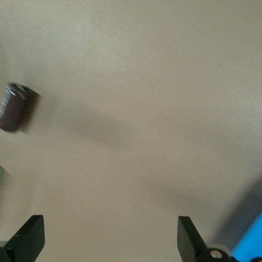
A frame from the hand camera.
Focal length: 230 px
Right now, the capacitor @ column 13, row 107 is 21.3 cm from the gripper tips.
